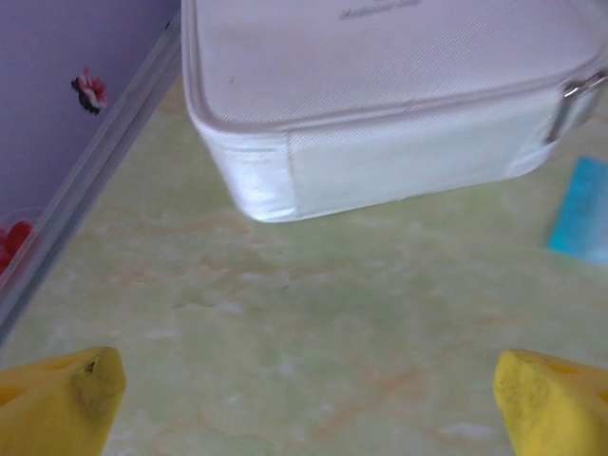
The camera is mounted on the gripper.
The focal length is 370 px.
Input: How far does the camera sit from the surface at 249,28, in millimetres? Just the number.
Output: 243
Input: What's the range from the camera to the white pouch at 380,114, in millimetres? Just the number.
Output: 200
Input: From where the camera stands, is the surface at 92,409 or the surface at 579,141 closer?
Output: surface at 92,409
